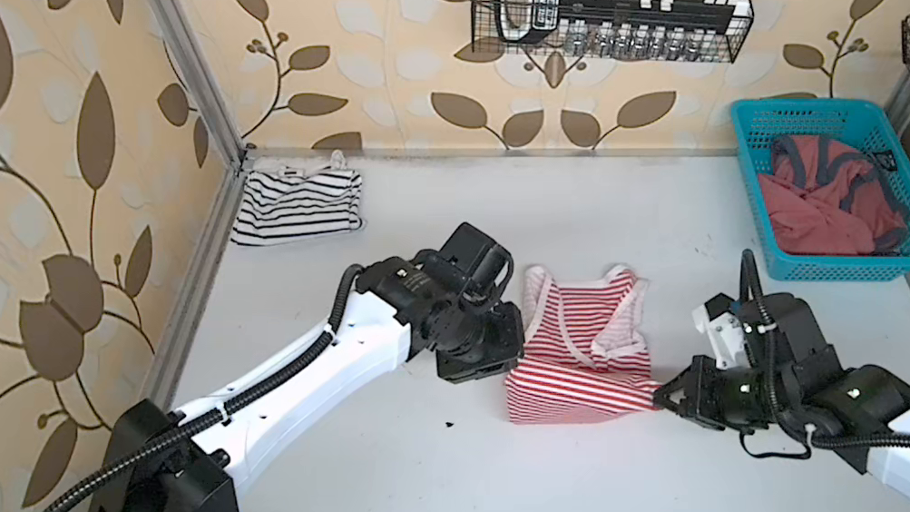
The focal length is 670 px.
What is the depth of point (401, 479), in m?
0.95
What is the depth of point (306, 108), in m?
1.20
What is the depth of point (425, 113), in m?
1.20
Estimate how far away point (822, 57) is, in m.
1.11
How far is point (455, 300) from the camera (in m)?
0.60
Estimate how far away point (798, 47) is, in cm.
109.3
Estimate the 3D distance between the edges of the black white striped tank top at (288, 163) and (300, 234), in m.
0.16
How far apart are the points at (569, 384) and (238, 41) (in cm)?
76.7
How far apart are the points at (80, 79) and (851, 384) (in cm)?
94.0
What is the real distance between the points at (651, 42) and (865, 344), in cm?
53.8
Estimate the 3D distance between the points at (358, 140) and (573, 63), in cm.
42.6
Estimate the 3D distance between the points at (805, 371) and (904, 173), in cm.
61.4
